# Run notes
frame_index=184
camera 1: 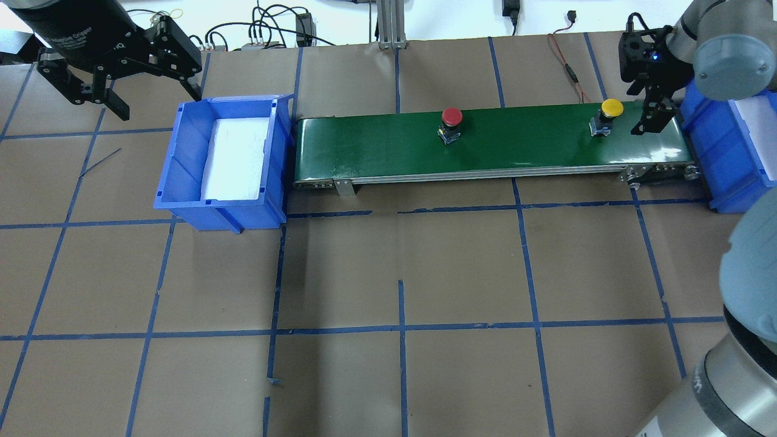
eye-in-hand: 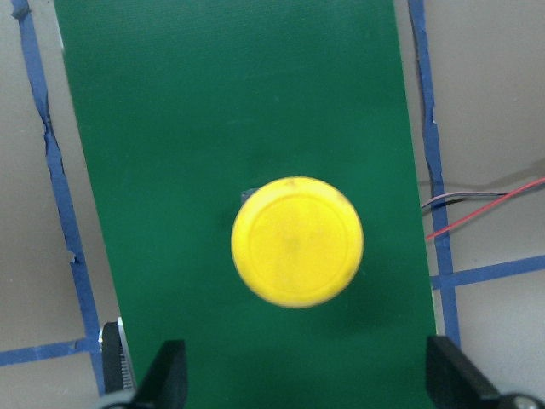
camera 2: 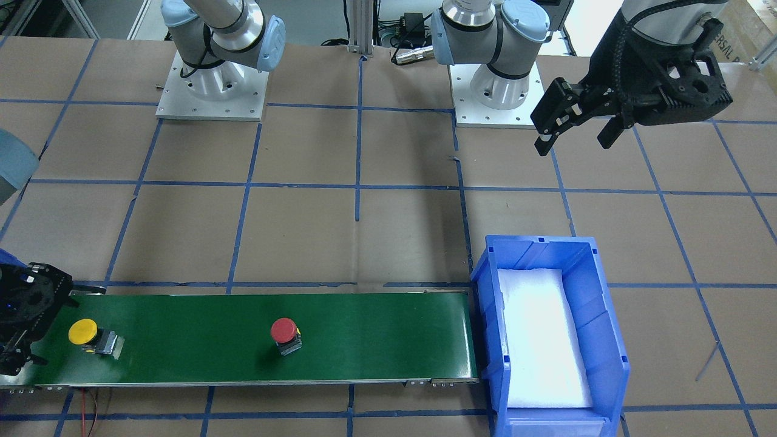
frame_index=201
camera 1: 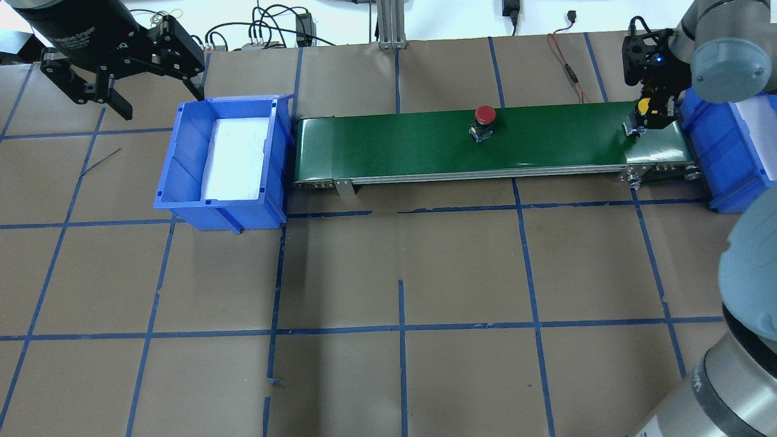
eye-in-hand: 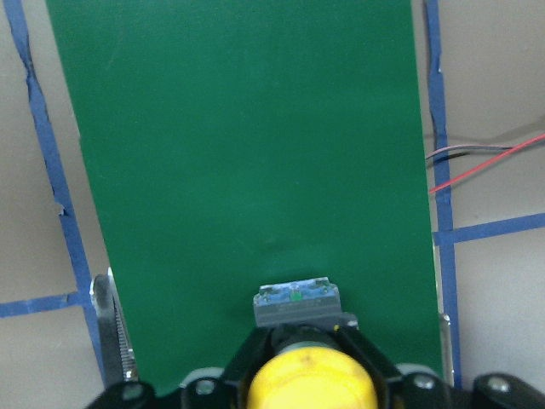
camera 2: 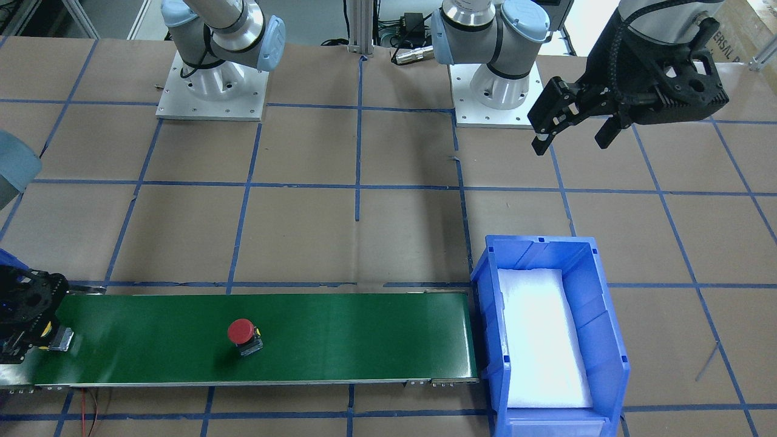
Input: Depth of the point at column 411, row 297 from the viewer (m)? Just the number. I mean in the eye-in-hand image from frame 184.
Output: 0.192
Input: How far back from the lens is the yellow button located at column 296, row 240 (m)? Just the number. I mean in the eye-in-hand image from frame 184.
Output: 0.146
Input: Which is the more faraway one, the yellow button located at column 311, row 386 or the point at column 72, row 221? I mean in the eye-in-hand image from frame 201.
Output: point at column 72, row 221
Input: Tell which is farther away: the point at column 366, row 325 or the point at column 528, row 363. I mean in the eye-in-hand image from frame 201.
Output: point at column 528, row 363
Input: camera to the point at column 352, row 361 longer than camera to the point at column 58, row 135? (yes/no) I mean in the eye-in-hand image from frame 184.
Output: no
